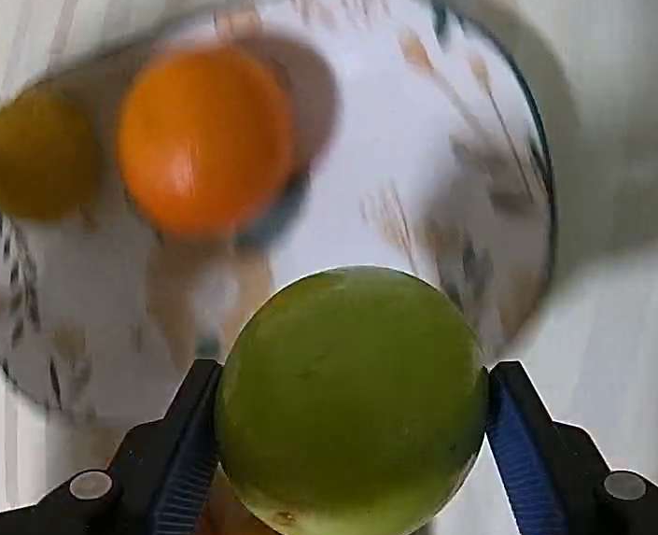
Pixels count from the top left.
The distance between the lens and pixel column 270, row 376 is 9.7cm.
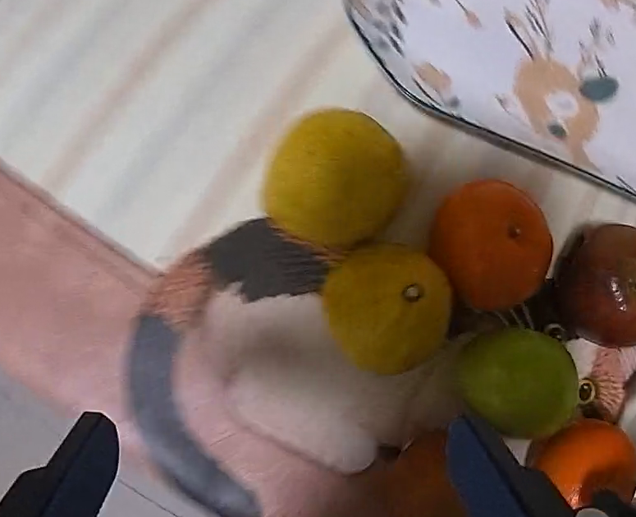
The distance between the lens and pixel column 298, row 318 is 23.8cm.
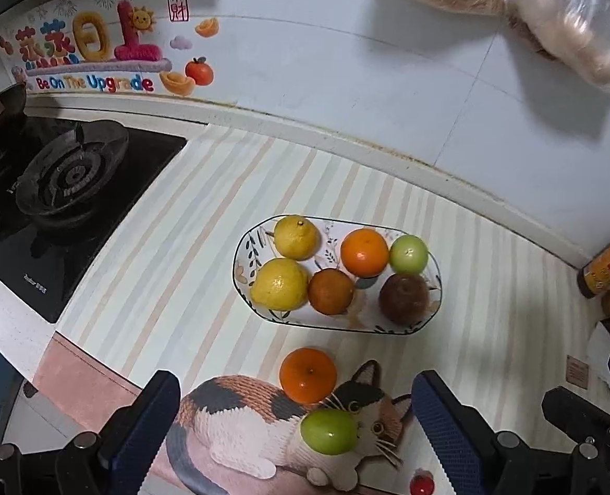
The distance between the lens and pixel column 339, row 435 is 28.2cm.
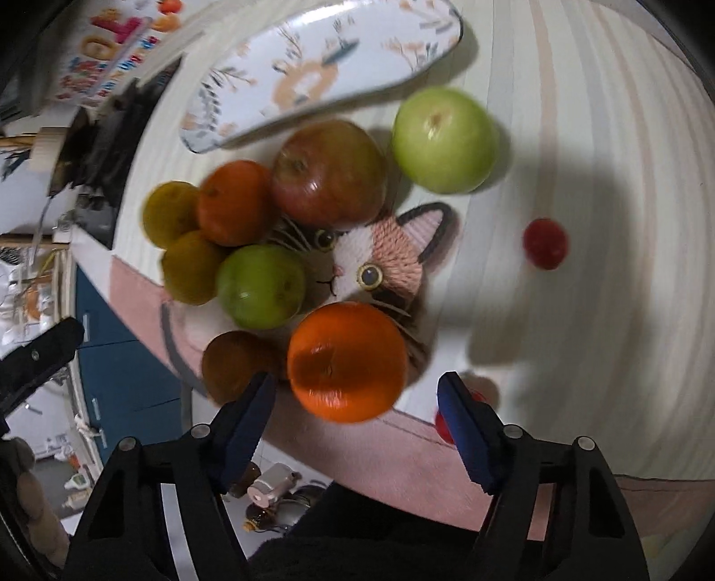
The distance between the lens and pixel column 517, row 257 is 13.3cm.
